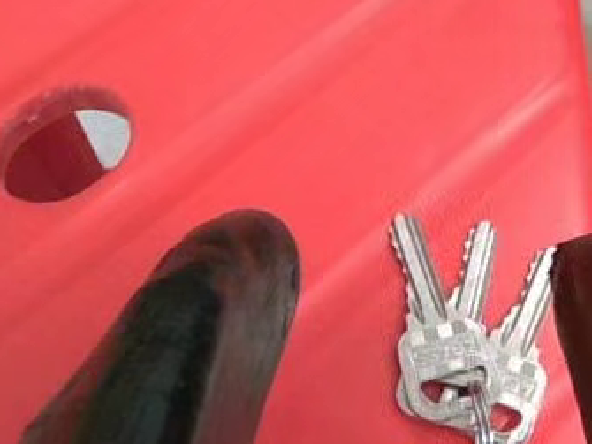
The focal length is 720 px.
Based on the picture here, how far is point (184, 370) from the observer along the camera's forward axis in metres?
0.06

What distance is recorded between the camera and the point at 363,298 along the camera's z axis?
0.15 meters

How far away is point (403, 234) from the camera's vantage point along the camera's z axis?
6.02 inches

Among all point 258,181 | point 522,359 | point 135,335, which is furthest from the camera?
point 258,181

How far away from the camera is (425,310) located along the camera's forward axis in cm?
14.4

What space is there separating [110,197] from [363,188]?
0.06m

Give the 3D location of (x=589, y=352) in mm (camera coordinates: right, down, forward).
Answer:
(36, 16, 82)

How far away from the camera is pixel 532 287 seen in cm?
14.6

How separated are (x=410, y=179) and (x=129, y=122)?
6.5 centimetres

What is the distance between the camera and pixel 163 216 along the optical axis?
0.516 ft

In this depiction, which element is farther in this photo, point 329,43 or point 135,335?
point 329,43

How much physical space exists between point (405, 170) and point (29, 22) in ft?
0.32

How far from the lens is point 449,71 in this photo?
173 mm

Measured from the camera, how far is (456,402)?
0.14m

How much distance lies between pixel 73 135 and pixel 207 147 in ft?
0.10

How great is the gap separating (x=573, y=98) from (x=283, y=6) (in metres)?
0.07

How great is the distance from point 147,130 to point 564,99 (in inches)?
3.90

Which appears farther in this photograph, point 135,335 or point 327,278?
point 327,278

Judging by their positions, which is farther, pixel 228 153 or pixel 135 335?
pixel 228 153

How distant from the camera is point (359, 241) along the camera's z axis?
0.15 meters

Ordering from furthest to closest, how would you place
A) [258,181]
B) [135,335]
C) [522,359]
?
[258,181]
[522,359]
[135,335]

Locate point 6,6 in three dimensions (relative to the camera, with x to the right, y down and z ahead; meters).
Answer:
(-0.070, -0.052, 0.185)

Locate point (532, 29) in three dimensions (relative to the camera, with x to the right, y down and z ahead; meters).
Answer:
(0.061, -0.049, 0.179)
